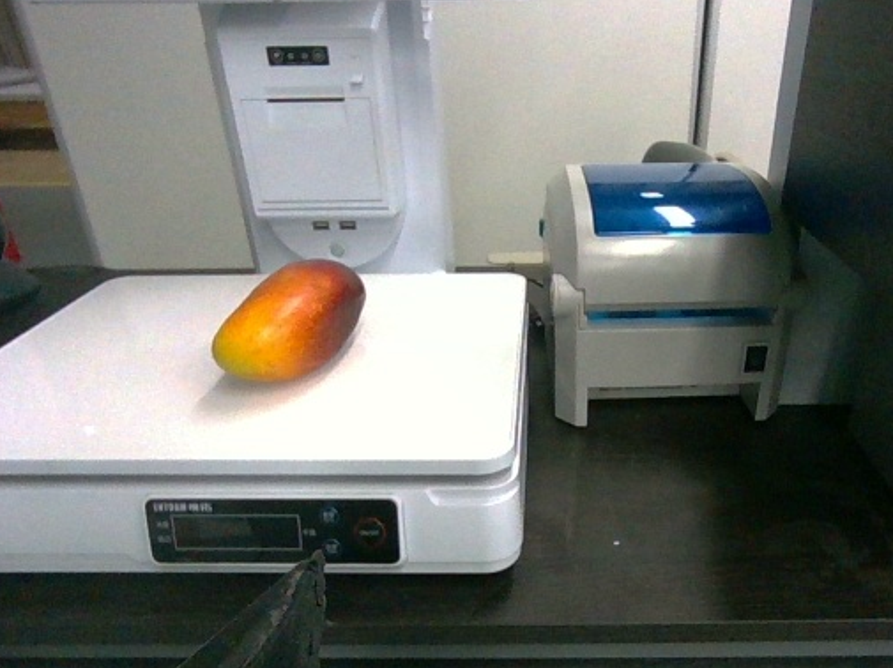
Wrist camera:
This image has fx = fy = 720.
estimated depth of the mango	16.0 inches
